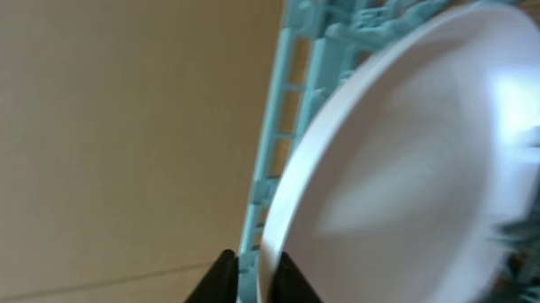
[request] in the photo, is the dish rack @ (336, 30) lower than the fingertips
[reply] no
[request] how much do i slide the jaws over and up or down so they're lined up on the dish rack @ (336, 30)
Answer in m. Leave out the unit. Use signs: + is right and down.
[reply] [+0.082, -0.062]
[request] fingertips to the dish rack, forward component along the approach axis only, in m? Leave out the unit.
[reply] 0.245
